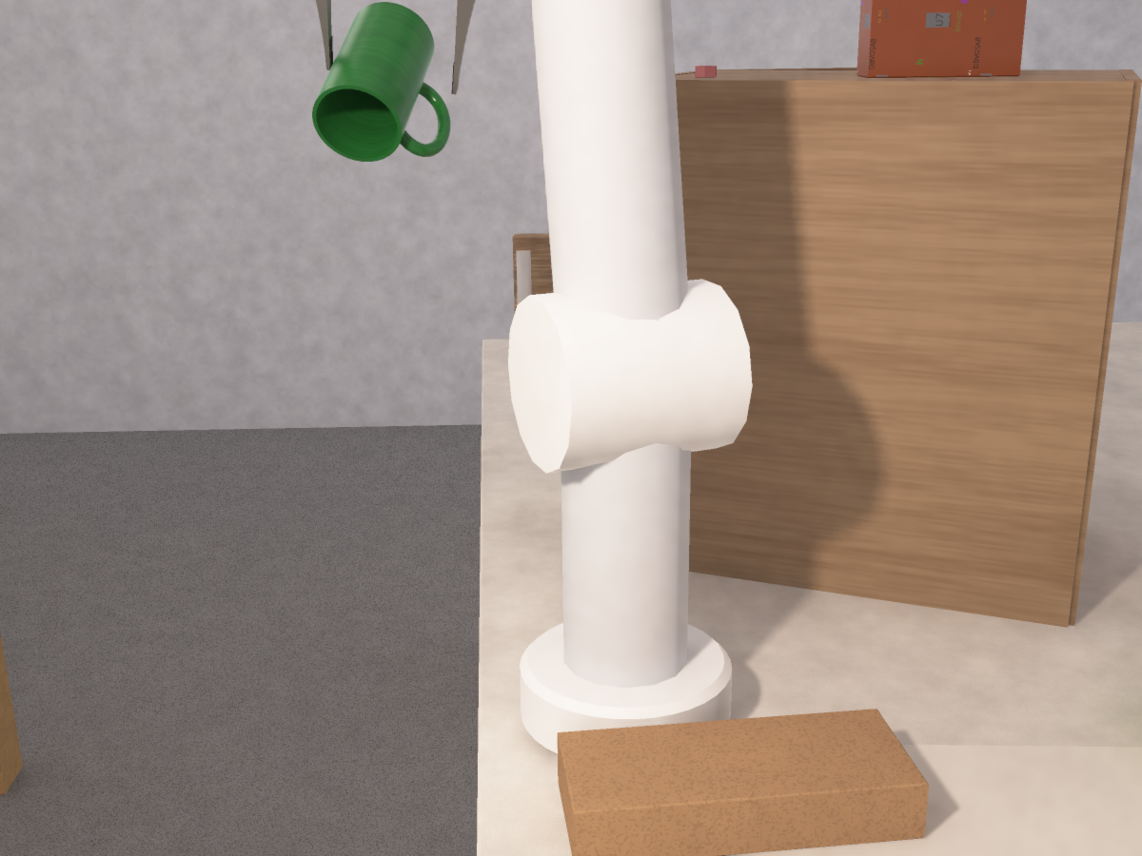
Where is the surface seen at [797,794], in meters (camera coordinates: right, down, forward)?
(0.099, 0.160, 0.543)

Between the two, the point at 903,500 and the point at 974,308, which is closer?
the point at 974,308

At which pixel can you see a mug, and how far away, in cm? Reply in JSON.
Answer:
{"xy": [387, 72], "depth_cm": 90.4}

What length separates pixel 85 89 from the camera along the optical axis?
3713mm

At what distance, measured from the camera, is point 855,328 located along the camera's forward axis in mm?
749

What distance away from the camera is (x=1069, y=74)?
2.470ft

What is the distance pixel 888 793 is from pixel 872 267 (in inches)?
12.53

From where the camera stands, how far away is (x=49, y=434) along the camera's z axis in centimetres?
401.8

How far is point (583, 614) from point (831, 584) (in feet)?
0.804

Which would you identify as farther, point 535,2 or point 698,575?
point 698,575

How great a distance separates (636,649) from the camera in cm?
61.4

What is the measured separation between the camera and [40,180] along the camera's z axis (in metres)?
3.789

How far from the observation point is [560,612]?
2.560 ft

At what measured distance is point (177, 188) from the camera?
3.807 m

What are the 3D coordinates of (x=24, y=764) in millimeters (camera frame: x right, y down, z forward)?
(-964, 593, 2199)

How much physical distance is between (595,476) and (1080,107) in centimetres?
33.6

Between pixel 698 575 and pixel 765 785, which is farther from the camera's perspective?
pixel 698 575

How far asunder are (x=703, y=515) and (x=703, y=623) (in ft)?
0.278
